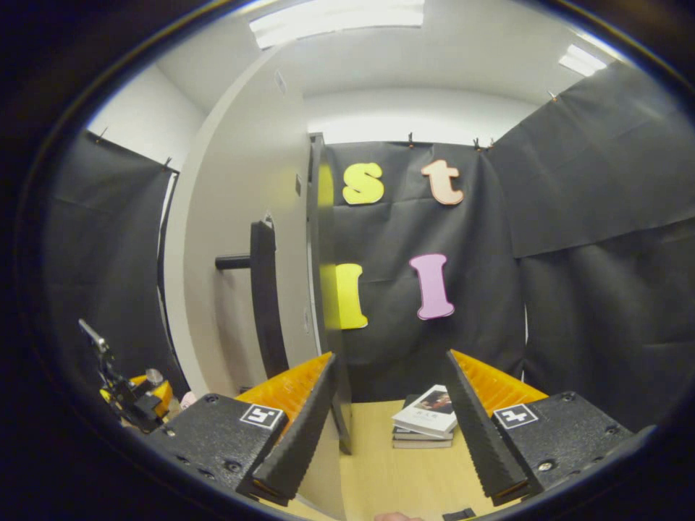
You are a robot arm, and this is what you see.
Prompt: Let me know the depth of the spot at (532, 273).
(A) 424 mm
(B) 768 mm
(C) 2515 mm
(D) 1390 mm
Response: (B)

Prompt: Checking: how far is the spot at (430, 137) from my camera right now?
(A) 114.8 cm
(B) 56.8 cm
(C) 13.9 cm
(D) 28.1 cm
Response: (A)

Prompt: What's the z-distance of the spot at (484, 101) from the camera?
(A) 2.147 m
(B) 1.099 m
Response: (B)

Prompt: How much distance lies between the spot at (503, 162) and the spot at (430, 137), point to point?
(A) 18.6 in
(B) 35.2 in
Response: (A)

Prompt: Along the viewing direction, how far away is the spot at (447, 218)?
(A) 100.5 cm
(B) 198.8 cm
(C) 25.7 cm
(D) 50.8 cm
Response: (A)

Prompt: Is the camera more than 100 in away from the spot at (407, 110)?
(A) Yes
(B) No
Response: (B)

